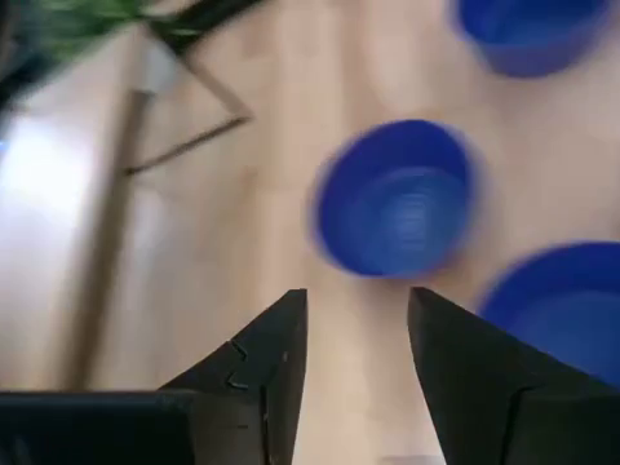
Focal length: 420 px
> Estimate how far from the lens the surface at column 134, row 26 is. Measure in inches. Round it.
About 15 inches.
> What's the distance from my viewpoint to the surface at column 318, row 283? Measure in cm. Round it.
About 34 centimetres.
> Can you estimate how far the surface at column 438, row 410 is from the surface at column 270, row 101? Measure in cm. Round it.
About 44 centimetres.
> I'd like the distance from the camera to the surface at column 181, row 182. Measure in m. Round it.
About 0.51 metres.
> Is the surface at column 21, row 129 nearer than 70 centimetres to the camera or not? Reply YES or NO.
YES.
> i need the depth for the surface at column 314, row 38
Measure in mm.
About 486 millimetres.
